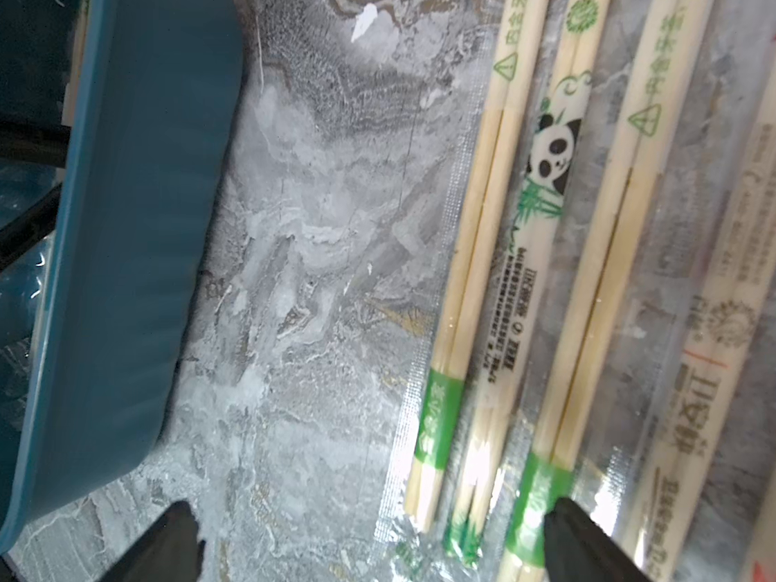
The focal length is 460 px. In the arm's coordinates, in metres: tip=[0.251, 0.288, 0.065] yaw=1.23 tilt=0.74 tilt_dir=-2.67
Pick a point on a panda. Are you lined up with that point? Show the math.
Panda: pixel (556, 137)
Where the gripper would land, going straight down: (472, 451)
Gap right in the picture ≈ 0.024 m
Gap up in the picture ≈ 0.082 m
Picture right, in the arm's axes = (cos(yaw), sin(yaw)) = (cos(1.23), sin(1.23)) = (0.334, 0.942)
Picture up, in the arm's axes = (-sin(yaw), cos(yaw)) = (-0.942, 0.334)
Move = gap right × picture right + gap up × picture up = 0.024 × (0.334, 0.942) + 0.082 × (-0.942, 0.334) = (-0.069, 0.050) m
Goal = tip + move = (0.251, 0.288) + (-0.069, 0.050) = (0.182, 0.338) m
Distance to move = √((-0.069)² + 0.050²) = 0.085 m
Lined up (within 0.02 m)? 0.085 ≥ 0.02, so no
